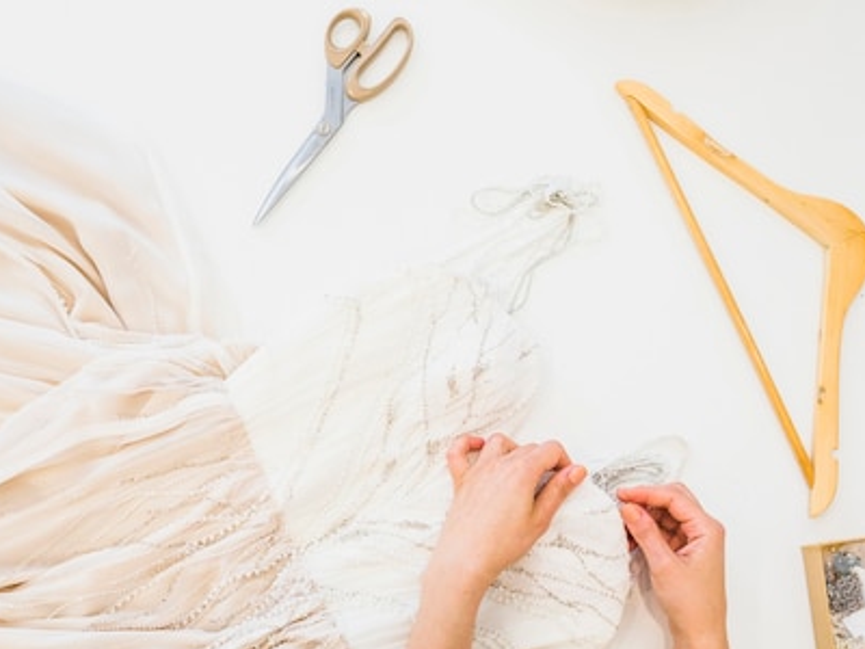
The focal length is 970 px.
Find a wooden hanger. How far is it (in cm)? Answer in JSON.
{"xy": [833, 293], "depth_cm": 91.3}
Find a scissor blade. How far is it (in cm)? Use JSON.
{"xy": [297, 167], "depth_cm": 91.5}
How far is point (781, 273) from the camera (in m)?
0.94
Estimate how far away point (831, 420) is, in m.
0.90
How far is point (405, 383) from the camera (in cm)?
84.1
